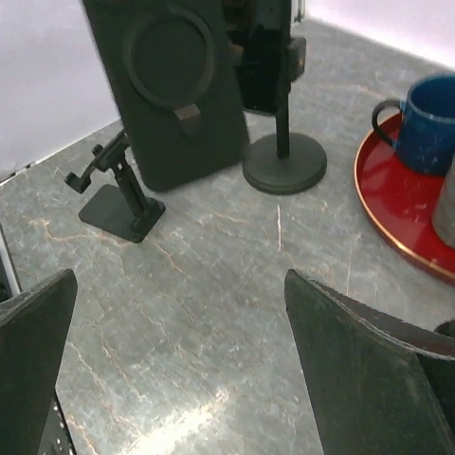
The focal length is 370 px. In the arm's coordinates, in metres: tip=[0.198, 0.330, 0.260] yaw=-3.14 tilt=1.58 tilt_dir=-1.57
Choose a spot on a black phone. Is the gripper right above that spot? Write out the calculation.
Black phone: pixel (256, 23)
Where the gripper would land: (236, 425)
Gap right in the picture ~ 0.067 m
Gap up in the picture ~ 0.282 m
Picture right, in the arm's axes = (cos(yaw), sin(yaw)) = (cos(-3.14), sin(-3.14)) = (-1.000, -0.002)
Picture up, in the arm's axes = (-sin(yaw), cos(yaw)) = (0.002, -1.000)
Move = gap right * picture right + gap up * picture up = 0.067 * (-1.000, -0.002) + 0.282 * (0.002, -1.000) = (-0.066, -0.282) m
Goal = tip + move = (0.198, 0.330) + (-0.066, -0.282) = (0.132, 0.048) m
Length of the move = sqrt((-0.066)**2 + (-0.282)**2) = 0.290 m
Lined up (within 0.02 m)? 0.290 >= 0.02, so no
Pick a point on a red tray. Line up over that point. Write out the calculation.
Red tray: pixel (399, 196)
Where the gripper would land: (236, 425)
Gap right in the picture ~ 0.218 m
Gap up in the picture ~ 0.231 m
Picture right, in the arm's axes = (cos(yaw), sin(yaw)) = (cos(-3.14), sin(-3.14)) = (-1.000, -0.002)
Picture up, in the arm's axes = (-sin(yaw), cos(yaw)) = (0.002, -1.000)
Move = gap right * picture right + gap up * picture up = 0.218 * (-1.000, -0.002) + 0.231 * (0.002, -1.000) = (-0.218, -0.231) m
Goal = tip + move = (0.198, 0.330) + (-0.218, -0.231) = (-0.020, 0.099) m
Length of the move = sqrt((-0.218)**2 + (-0.231)**2) = 0.318 m
Lined up to begin with (within 0.02 m)? 0.318 >= 0.02, so no
